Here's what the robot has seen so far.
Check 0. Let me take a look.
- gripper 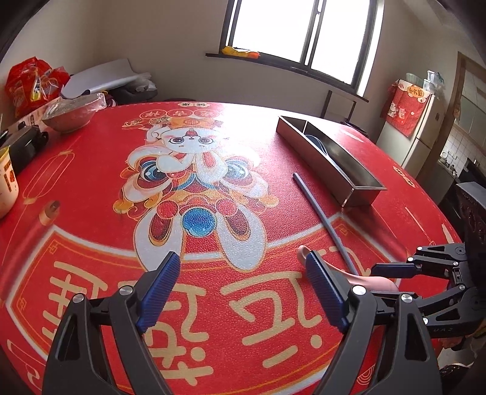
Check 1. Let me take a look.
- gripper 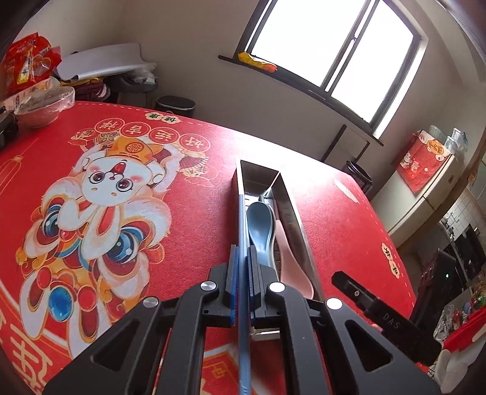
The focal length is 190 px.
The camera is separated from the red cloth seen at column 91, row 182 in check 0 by 0.196 meters.
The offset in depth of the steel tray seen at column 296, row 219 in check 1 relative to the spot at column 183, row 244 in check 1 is 0.052 meters.
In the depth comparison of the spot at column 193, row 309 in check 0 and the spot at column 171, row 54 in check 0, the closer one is the spot at column 193, row 309 in check 0.
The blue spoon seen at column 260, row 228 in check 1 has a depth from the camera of 0.253 meters.
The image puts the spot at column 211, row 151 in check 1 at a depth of 0.390 meters.
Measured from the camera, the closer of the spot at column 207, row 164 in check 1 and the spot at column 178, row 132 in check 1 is the spot at column 207, row 164 in check 1.
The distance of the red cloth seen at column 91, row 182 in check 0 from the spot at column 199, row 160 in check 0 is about 0.167 meters.
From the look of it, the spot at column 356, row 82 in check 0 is 1.336 meters from the camera.
